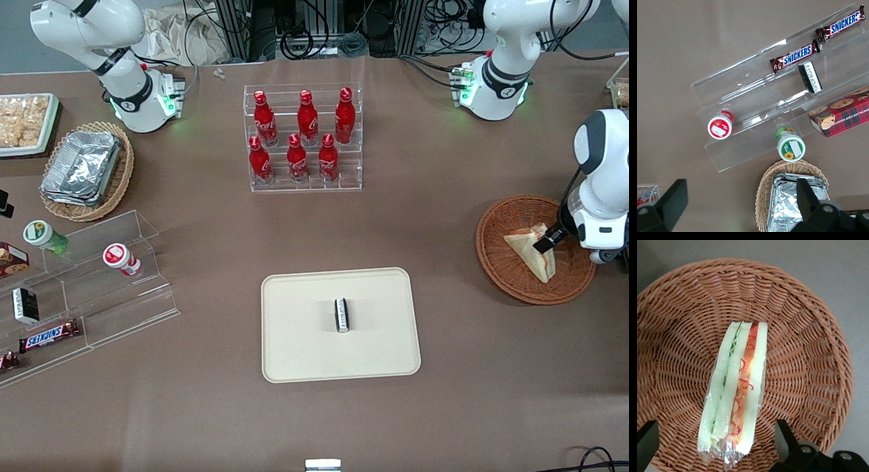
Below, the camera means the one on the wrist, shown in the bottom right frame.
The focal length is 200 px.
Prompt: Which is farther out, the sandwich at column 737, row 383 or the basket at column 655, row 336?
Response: The basket

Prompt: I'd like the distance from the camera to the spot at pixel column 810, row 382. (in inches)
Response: 10.7 in

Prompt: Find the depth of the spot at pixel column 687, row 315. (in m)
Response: 0.262 m

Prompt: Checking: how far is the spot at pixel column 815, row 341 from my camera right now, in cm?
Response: 24.5 cm

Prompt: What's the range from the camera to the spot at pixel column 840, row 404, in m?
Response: 0.231 m

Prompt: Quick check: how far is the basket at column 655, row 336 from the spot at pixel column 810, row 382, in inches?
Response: 8.5 in

